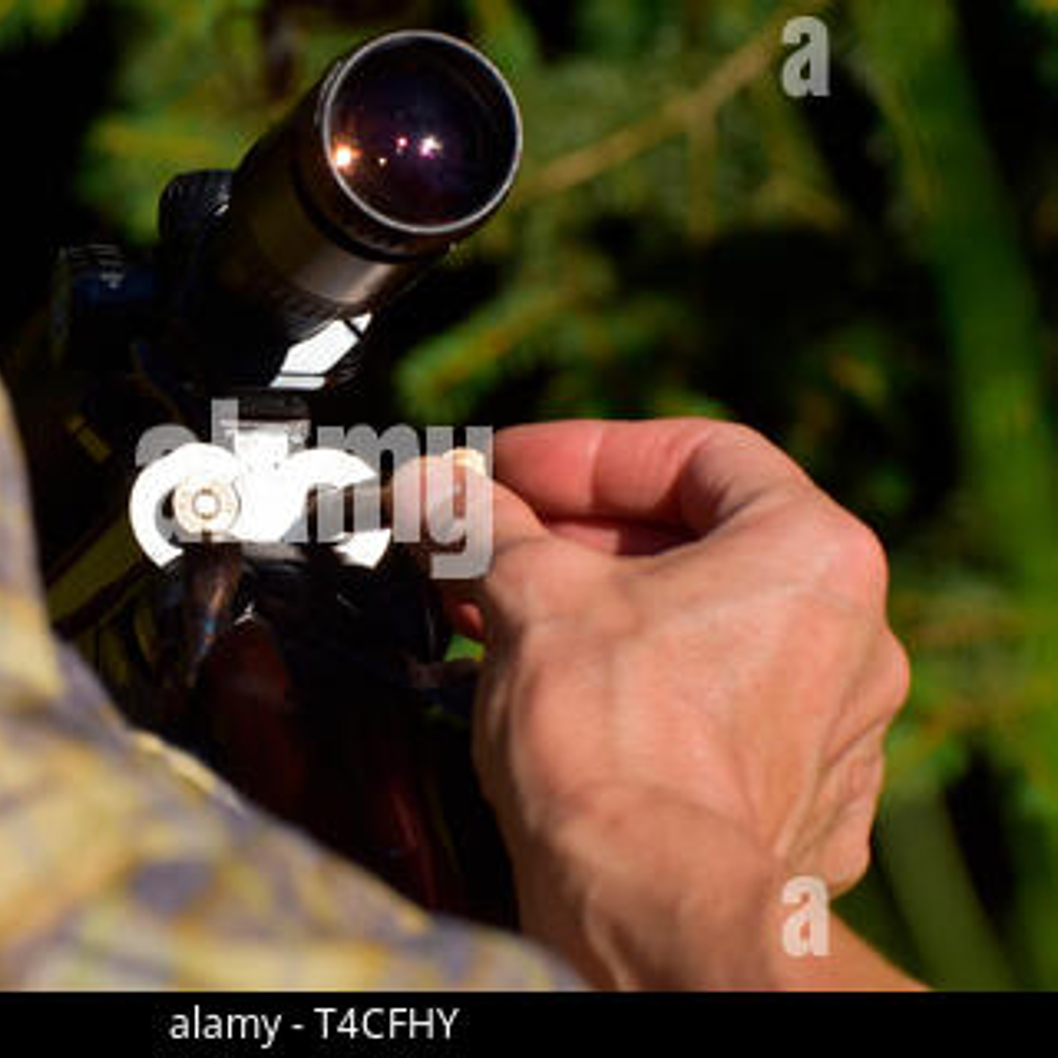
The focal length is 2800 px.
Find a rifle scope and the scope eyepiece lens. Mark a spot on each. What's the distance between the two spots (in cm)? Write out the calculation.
Rifle scope: pixel (358, 186), depth ~ 58.0 cm
Scope eyepiece lens: pixel (421, 133), depth ~ 58.7 cm
Difference across the image ~ 1.8 cm
Depth difference = 58.7 - 58.0 = 0.7 cm
Total distance = sqrt(difference across the image**2 + depth difference**2) = sqrt(1.8**2 + 0.7**2) = 1.9 cm
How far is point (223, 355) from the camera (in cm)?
60.3
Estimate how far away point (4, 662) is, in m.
0.438
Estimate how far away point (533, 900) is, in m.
0.512
